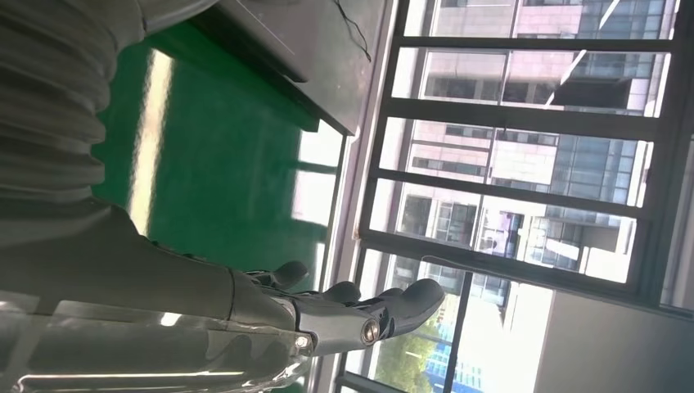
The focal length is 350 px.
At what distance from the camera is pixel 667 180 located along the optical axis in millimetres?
2342

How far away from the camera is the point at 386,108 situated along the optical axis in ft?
10.361

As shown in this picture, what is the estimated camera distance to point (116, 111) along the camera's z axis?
0.371 m

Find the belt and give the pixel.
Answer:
[213, 146]

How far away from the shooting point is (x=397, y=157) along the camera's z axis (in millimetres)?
3103
